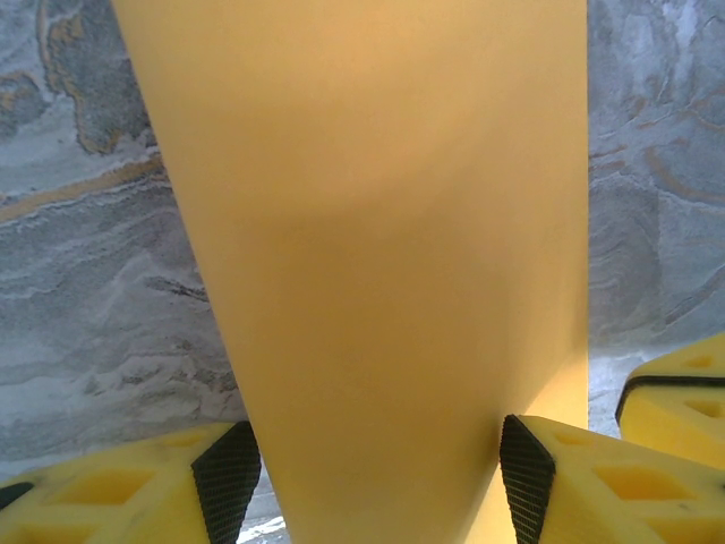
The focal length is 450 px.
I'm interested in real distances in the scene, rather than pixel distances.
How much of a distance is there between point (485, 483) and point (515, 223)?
0.216 ft

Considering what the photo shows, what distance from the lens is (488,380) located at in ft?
0.331

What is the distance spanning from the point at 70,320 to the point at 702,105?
142 mm

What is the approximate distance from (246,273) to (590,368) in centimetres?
9.5

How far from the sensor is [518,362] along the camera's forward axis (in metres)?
0.104

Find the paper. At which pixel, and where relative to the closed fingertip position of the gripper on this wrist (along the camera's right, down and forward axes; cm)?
[374,227], offset (0.0, -4.3, -1.3)

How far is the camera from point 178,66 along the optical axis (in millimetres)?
64

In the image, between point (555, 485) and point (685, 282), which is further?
point (685, 282)

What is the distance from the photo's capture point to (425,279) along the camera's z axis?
0.286ft

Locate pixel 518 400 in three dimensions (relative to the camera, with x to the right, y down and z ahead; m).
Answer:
(0.036, 0.031, 0.107)

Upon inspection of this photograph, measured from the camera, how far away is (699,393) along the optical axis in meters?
0.087

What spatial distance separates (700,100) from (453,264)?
75mm

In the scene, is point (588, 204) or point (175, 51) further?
point (588, 204)

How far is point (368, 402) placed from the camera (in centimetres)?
9.0

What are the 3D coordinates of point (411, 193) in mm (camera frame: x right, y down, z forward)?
(8, -14, 81)

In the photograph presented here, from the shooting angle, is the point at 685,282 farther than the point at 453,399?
Yes

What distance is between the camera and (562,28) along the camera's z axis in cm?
8.5

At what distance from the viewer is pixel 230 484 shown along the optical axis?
0.084 m
